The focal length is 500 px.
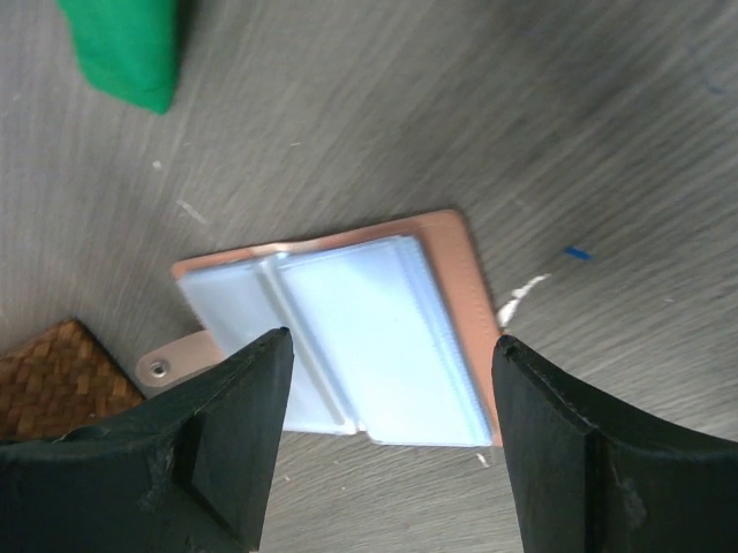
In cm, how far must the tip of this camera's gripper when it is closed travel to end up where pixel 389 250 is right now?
3.6

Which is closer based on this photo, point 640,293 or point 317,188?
point 640,293

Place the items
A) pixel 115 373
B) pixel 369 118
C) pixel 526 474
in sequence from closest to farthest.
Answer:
pixel 526 474, pixel 369 118, pixel 115 373

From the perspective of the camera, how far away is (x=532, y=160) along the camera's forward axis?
0.138 meters

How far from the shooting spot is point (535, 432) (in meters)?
0.100

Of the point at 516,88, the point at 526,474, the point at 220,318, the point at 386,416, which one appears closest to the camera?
the point at 526,474

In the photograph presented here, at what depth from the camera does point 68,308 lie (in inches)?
14.03

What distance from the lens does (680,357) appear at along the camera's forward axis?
0.145 m

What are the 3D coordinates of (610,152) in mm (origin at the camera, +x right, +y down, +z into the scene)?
(63, -32, 126)

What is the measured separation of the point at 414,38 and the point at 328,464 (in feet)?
0.770

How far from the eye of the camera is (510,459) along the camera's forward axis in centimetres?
12.3

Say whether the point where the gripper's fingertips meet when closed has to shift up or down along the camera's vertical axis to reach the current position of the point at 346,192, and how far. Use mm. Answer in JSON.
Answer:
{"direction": "up", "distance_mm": 50}

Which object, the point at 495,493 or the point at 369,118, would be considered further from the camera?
the point at 495,493

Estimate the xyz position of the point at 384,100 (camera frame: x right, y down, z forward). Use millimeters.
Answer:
(5, -54, 152)

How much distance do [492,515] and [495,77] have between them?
0.199 meters

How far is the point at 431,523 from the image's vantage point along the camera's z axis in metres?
0.267

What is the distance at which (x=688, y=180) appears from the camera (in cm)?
12.0

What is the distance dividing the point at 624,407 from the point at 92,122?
0.242 meters

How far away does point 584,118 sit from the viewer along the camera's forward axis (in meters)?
0.126

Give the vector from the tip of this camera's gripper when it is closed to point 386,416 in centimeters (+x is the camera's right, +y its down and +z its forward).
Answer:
(0.2, 4.1, 6.6)

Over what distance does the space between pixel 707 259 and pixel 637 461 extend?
94mm

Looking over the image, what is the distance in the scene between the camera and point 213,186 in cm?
21.2

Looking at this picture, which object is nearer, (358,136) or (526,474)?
(526,474)

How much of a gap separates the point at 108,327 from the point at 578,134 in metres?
0.319

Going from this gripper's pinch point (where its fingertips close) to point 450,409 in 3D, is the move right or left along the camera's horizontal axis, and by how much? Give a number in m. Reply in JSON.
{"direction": "right", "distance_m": 0.026}

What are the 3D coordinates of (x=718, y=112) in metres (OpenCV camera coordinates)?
(0.081, -0.038, 0.110)
